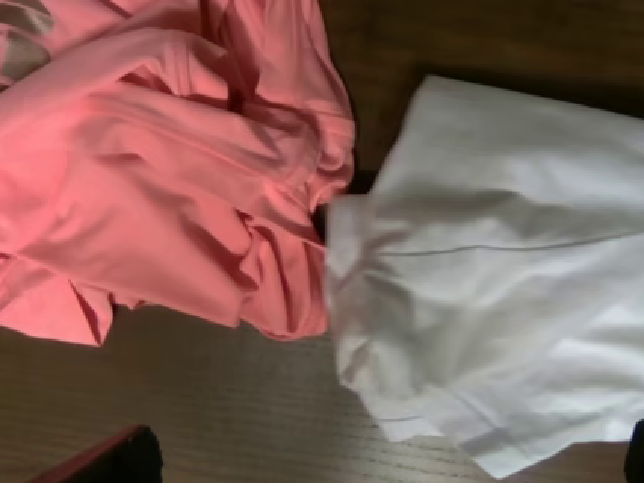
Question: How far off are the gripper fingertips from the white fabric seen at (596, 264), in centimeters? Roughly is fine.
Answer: About 16 cm.

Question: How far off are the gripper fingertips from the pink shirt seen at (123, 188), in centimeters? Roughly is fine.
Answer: About 18 cm.

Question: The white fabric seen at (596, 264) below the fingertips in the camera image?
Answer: No.

